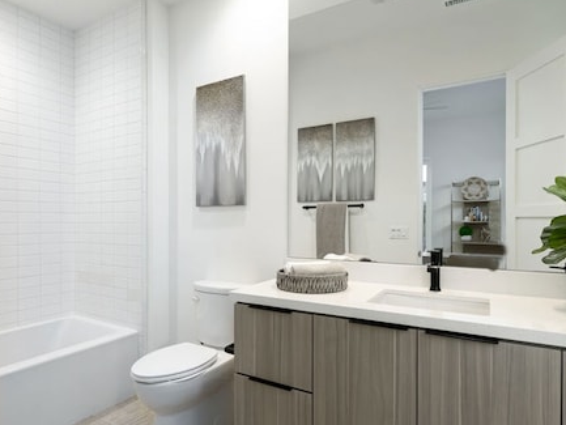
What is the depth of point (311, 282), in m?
1.63
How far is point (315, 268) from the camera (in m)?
1.66
